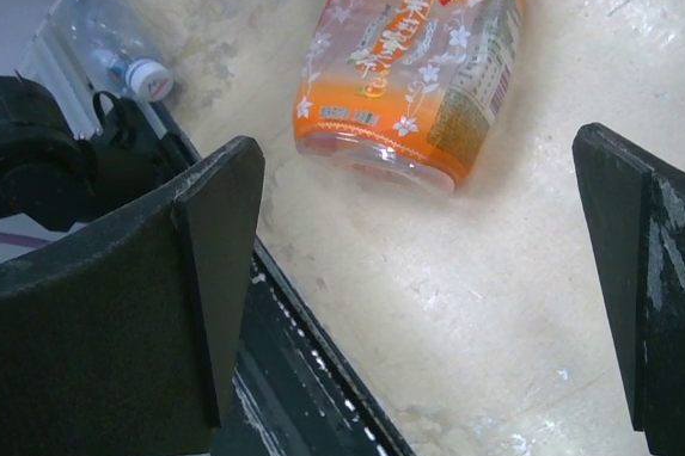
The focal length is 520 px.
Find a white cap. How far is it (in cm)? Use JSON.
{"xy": [146, 76], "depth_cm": 48.2}
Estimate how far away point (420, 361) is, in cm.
31.7
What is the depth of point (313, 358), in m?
0.349
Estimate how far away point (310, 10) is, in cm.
48.8
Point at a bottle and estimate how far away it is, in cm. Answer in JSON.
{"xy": [117, 55], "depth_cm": 50.8}
